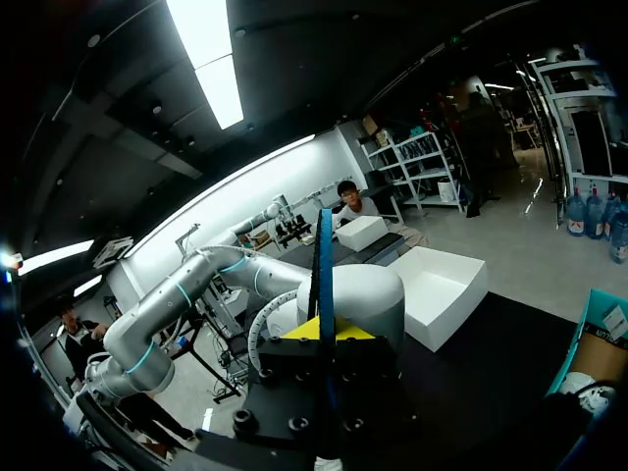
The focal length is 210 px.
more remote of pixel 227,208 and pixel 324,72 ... pixel 227,208
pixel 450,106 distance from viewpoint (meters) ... 2.31
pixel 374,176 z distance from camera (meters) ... 4.35
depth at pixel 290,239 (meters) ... 3.78
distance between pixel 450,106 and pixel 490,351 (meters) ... 3.45
